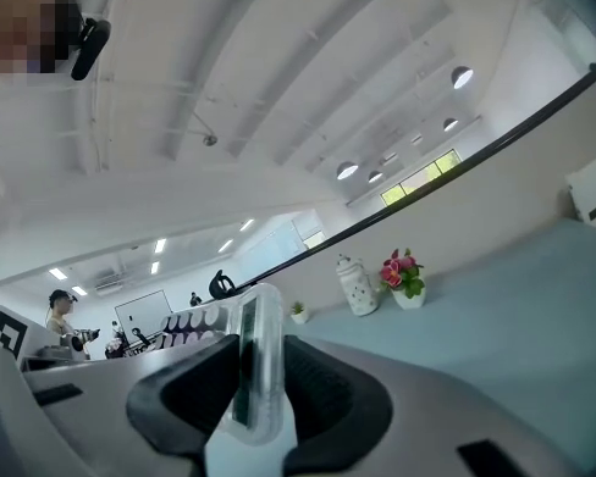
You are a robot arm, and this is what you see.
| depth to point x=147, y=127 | 1.77 meters |
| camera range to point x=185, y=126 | 2.11 meters |
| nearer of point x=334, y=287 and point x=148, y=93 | point x=334, y=287 |
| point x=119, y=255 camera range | 3.01 meters |
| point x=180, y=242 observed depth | 4.14 meters |
